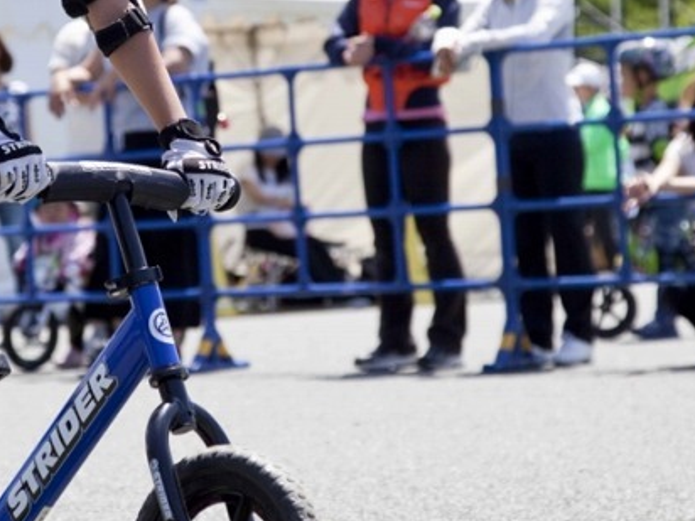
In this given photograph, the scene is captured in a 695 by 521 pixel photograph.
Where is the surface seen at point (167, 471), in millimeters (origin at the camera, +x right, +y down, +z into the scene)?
(-284, 333, 3364)

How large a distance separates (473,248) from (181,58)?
792cm

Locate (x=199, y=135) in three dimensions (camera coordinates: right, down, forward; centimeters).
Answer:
(-26, -22, 370)

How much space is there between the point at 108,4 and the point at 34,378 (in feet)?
22.5

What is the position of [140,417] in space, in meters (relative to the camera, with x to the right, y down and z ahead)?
(-0.81, 0.62, 8.33)

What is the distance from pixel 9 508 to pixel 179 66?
267 inches

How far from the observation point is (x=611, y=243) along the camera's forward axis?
54.0 feet

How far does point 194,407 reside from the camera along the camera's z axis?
3.46 meters

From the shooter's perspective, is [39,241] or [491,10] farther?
[39,241]

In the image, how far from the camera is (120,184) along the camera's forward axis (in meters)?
3.43

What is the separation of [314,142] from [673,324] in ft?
10.9

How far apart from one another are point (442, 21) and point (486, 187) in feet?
25.4

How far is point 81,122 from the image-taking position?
1131 cm

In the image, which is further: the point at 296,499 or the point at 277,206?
the point at 277,206

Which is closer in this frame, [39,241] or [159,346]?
[159,346]

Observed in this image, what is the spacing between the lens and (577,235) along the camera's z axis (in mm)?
10056

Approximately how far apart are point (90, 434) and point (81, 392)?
8 cm

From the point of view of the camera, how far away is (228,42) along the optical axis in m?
17.2

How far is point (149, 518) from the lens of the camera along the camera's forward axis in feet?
11.4

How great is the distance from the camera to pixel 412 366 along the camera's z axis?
405 inches

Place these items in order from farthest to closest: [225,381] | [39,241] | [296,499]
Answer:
[39,241]
[225,381]
[296,499]

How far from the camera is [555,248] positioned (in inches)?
395

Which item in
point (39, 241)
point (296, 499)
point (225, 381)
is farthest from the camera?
point (39, 241)
